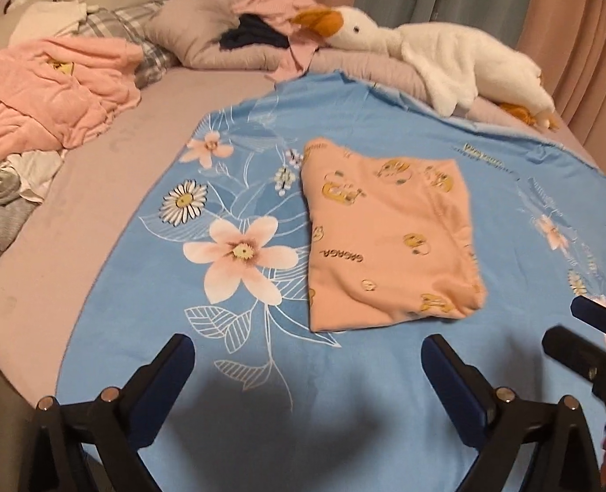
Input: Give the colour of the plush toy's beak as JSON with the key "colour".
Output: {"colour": "orange"}
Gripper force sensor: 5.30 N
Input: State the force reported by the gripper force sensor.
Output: The gripper force sensor reads 5.30 N.
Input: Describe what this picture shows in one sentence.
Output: A robot's gripper fingers reach over a bed where a folded orange-pink cloth with printed cartoon designs lies on blue floral fabric, with a white plush bird and other clothes and pillows behind it.
Input: At what distance from the camera does the blue floral sheet at 244,404 appear (cm)?
Output: 16.9
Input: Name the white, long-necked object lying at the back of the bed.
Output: A plush goose
